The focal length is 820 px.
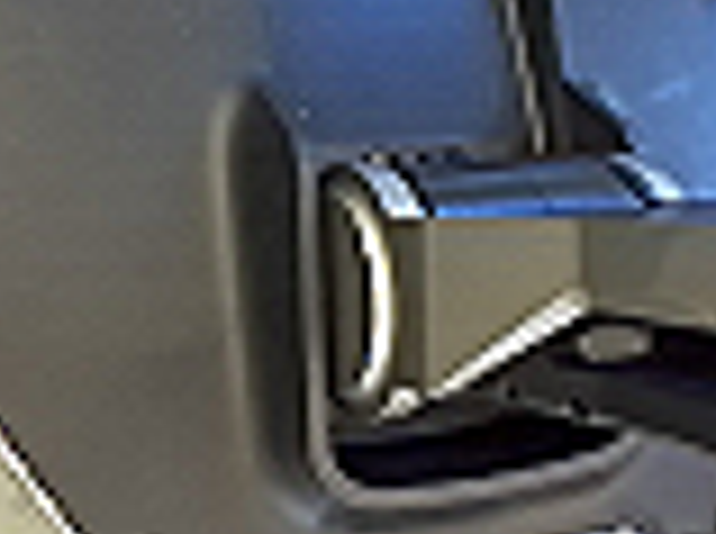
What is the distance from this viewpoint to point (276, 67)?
43.4cm

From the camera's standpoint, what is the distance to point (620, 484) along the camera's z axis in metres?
0.519

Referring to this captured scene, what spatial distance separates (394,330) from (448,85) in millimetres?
218

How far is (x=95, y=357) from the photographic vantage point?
387 mm

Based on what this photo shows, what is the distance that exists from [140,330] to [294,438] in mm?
92

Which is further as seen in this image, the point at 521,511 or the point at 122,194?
the point at 521,511

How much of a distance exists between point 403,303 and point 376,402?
53mm

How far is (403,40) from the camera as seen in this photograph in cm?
51.2

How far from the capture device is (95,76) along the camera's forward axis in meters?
0.396

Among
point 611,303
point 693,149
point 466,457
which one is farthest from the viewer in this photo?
point 693,149

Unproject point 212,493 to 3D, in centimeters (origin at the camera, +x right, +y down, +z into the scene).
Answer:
(-7.2, 11.1, 40.4)

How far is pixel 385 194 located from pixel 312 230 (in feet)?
0.141

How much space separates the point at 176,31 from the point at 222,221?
0.103 meters

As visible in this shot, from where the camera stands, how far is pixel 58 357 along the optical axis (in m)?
0.382

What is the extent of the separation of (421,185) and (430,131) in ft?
0.458

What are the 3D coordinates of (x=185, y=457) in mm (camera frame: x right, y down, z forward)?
(-84, 93, 400)

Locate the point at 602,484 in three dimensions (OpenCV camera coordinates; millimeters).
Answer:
(142, 128, 513)

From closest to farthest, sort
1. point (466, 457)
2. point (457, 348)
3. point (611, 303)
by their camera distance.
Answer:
point (611, 303) < point (457, 348) < point (466, 457)

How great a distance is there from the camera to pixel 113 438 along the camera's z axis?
0.388 metres

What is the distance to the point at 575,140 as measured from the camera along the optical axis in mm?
528

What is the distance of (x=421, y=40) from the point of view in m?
0.519

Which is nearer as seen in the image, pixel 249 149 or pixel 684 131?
pixel 249 149
